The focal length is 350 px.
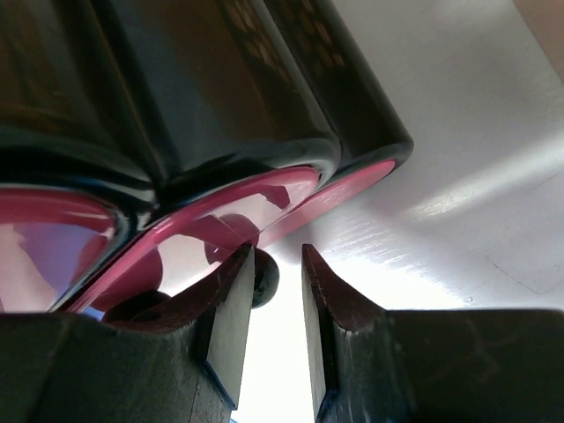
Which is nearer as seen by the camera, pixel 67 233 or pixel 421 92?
pixel 67 233

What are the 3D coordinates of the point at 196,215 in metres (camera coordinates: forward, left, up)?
(0.085, 0.023, -0.001)

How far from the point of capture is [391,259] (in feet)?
0.534

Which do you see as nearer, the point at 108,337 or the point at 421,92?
the point at 108,337

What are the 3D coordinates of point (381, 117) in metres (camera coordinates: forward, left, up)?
(0.116, -0.031, 0.031)

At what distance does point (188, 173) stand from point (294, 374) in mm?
175

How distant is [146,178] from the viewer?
0.069 metres

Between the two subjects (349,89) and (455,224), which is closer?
(349,89)

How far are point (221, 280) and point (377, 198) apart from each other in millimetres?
91

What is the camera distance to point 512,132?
12.8cm

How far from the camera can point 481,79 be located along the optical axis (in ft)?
0.432

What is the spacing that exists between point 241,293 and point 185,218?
0.128ft

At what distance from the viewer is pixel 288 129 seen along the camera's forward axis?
0.083 m

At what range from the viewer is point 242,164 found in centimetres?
7.7

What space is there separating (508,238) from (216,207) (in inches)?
4.48

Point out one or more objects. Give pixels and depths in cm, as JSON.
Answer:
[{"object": "small black knob", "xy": [263, 278], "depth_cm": 16.6}]

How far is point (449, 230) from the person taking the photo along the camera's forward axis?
0.146 m

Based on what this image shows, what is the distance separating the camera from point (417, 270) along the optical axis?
156mm
